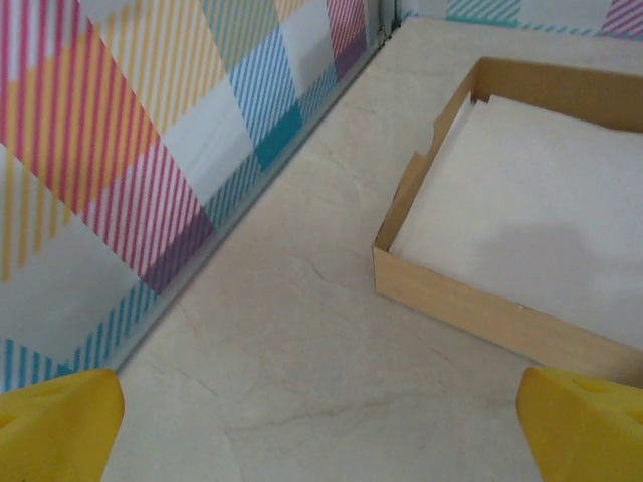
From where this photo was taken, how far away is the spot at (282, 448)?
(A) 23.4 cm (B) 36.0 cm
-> A
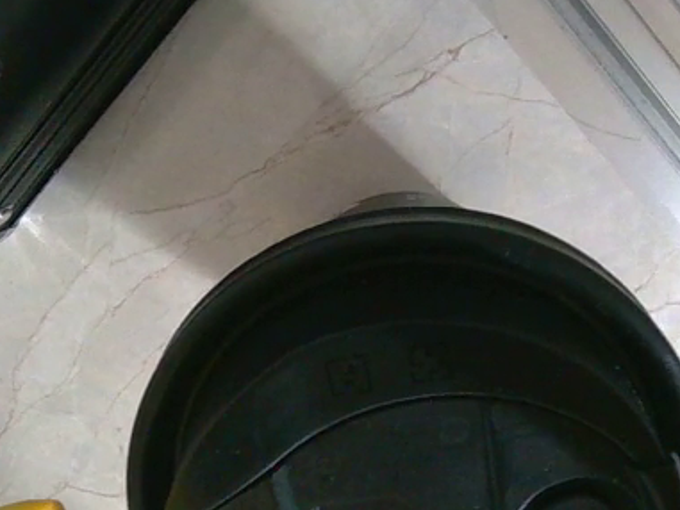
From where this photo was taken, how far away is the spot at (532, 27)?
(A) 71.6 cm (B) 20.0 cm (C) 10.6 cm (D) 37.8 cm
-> B
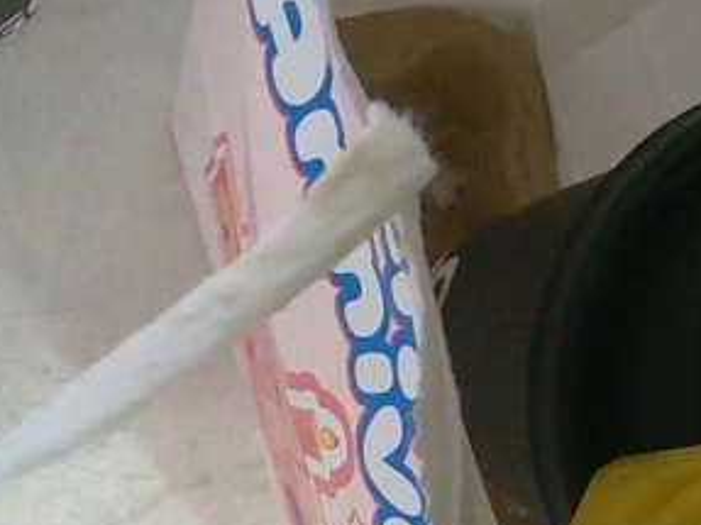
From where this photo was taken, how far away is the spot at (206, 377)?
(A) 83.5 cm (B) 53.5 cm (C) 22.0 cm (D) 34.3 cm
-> D
